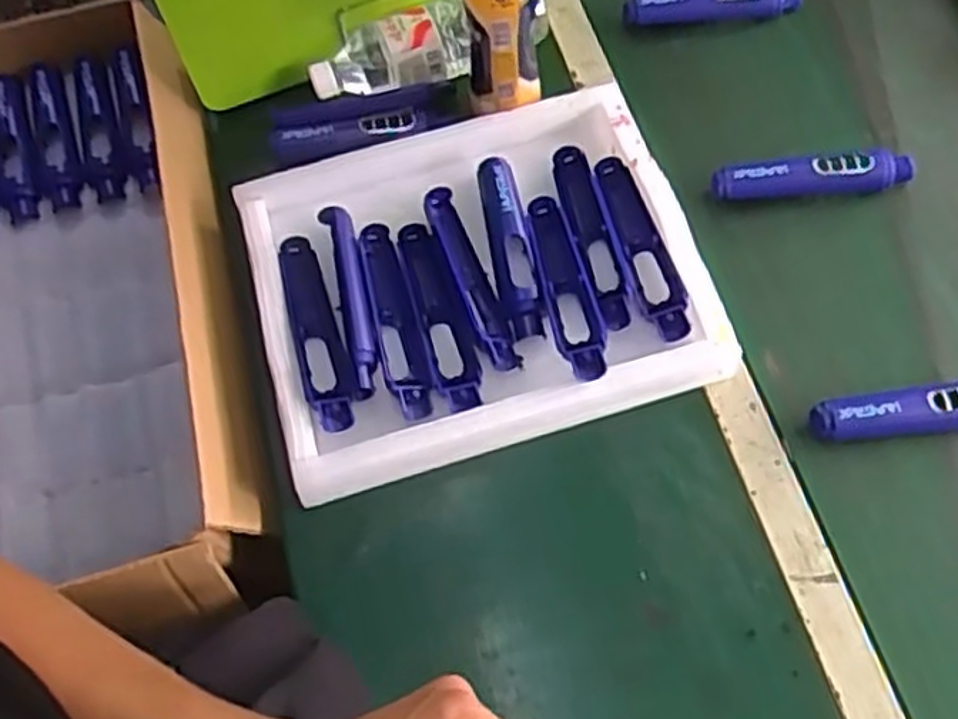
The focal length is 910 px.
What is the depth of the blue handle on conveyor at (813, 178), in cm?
78.0
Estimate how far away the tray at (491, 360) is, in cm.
75.1
